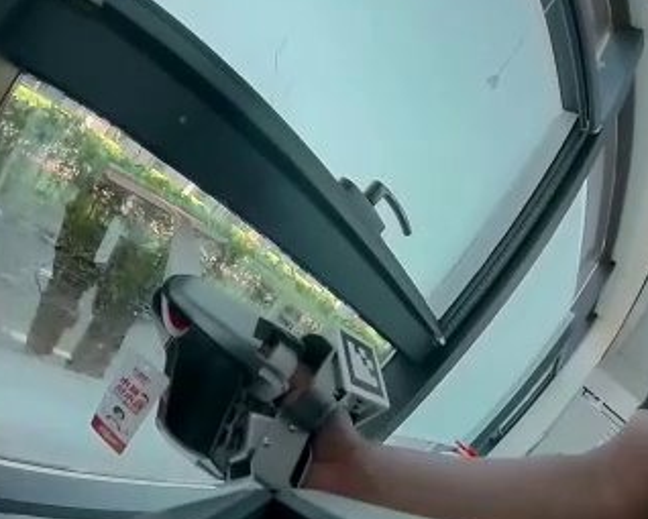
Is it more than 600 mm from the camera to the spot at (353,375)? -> no
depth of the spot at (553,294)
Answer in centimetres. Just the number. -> 146.3
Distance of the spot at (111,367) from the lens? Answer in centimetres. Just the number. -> 40.5
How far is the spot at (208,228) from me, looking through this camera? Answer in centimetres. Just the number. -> 43.1
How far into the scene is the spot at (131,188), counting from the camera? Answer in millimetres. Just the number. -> 349
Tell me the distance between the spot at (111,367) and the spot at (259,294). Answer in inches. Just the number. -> 11.3
